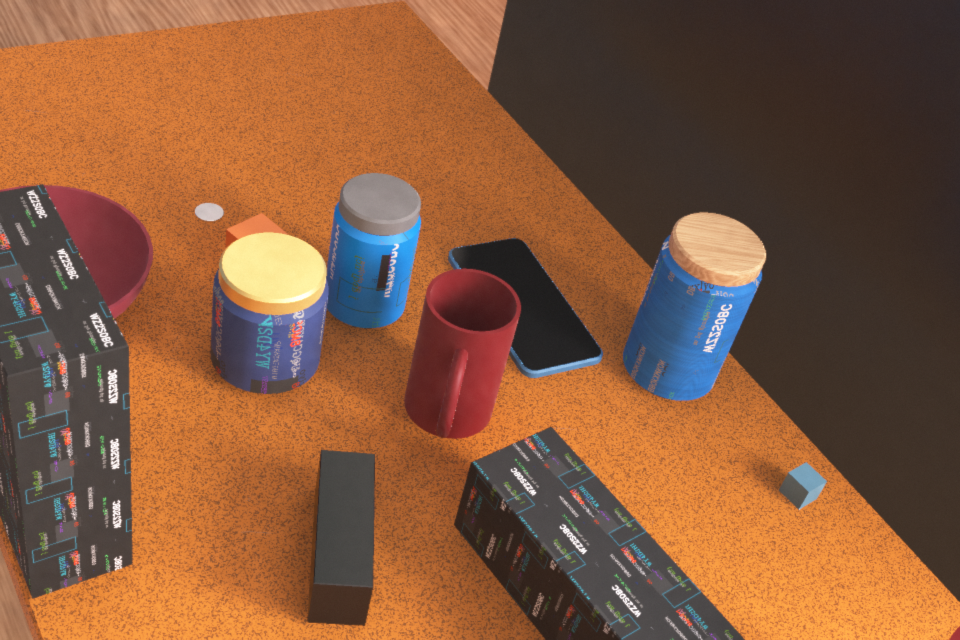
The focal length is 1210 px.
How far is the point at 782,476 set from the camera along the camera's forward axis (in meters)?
0.928

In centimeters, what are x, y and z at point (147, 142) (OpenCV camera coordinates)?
(-29.9, -15.9, 108.6)

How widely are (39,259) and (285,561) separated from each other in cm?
25.4

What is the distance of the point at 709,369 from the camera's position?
94.3cm

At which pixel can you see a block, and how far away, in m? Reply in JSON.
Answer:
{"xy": [802, 485], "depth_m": 0.896}

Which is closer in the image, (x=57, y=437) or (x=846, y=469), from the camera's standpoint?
(x=57, y=437)

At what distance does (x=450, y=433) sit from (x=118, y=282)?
0.283 meters

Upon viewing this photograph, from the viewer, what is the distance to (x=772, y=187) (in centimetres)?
114.7

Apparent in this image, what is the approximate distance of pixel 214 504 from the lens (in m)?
0.813

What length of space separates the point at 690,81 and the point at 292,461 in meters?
0.600

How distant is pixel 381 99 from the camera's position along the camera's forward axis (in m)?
1.206

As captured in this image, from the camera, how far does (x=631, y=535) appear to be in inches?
30.33

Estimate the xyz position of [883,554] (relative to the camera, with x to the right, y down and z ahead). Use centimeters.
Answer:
(29.7, 17.2, 89.0)

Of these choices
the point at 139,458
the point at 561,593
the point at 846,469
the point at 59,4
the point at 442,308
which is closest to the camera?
the point at 561,593

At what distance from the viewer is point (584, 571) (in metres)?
0.743

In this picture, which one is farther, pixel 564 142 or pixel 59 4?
pixel 59 4

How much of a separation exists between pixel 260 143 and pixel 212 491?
1.336 ft

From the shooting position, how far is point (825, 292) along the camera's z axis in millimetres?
1120
